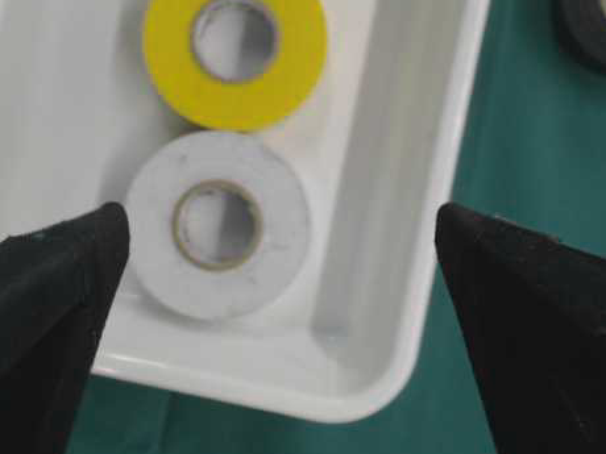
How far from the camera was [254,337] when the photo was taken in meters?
0.355

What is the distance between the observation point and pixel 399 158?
34.5 cm

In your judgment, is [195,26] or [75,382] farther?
[195,26]

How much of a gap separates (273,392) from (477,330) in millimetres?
186

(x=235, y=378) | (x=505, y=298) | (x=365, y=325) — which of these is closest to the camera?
(x=505, y=298)

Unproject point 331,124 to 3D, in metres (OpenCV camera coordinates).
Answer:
(0.012, -0.044, 0.357)

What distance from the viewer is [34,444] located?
0.125m

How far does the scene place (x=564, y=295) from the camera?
11.2 cm

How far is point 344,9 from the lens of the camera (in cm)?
35.5

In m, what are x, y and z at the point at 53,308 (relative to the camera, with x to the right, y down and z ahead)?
(-0.037, 0.012, 0.125)

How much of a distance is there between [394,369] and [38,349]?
0.661 ft

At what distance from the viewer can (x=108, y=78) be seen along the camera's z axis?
0.357 metres

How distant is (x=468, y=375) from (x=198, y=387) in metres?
0.118

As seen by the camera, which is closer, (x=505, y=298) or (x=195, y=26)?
(x=505, y=298)

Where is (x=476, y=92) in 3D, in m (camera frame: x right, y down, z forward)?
(0.074, -0.057, 0.357)

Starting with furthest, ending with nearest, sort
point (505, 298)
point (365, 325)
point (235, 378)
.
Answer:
point (365, 325) > point (235, 378) > point (505, 298)

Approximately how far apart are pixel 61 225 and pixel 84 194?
0.222 meters

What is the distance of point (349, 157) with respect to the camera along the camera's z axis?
35.8 cm

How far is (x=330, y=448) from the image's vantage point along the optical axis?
364mm

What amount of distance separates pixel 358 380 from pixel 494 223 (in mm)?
188

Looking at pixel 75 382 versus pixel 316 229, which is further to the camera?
pixel 316 229

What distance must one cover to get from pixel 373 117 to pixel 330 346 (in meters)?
0.098

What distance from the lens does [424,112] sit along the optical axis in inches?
13.00
